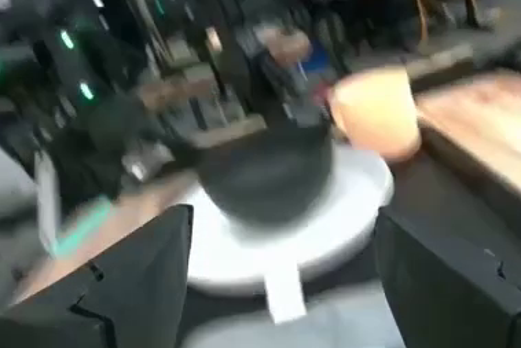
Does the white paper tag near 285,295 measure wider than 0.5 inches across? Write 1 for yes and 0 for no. 1
